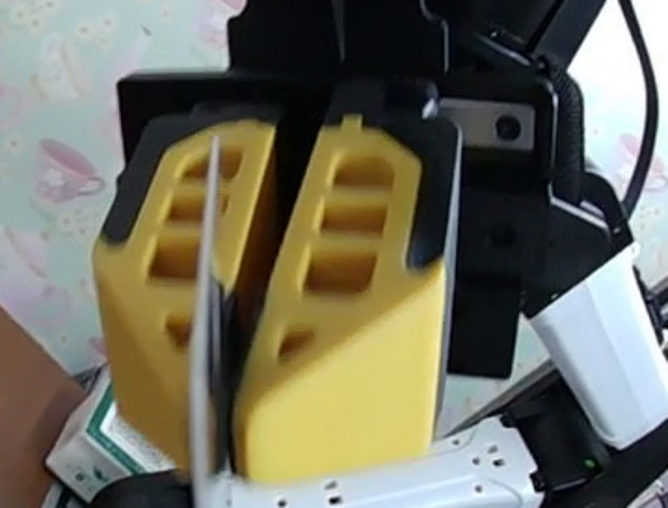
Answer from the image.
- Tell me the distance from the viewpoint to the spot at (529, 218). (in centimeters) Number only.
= 17.1
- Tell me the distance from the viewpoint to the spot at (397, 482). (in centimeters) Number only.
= 41.4
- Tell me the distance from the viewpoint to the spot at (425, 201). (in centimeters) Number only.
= 12.4
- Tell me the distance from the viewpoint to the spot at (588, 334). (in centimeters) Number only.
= 31.9
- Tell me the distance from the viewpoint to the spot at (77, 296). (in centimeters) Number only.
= 69.3
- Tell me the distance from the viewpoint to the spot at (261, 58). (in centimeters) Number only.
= 17.6
